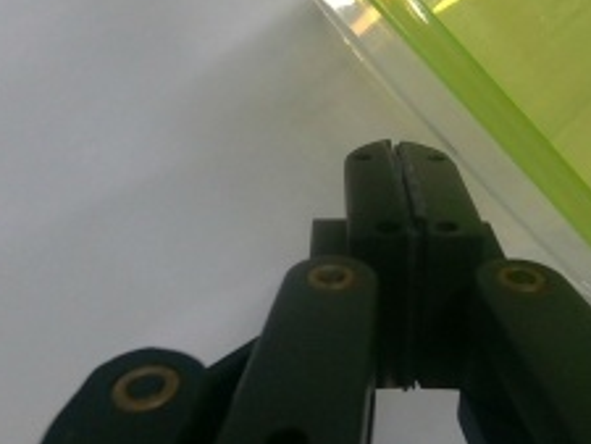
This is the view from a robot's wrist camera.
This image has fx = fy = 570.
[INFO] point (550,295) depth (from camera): 2.8 inches
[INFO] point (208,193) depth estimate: 5.2 inches
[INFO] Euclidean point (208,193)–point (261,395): 3.1 inches
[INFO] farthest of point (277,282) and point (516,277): Point (277,282)
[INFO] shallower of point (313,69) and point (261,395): Point (261,395)
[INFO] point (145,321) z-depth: 5.0 inches
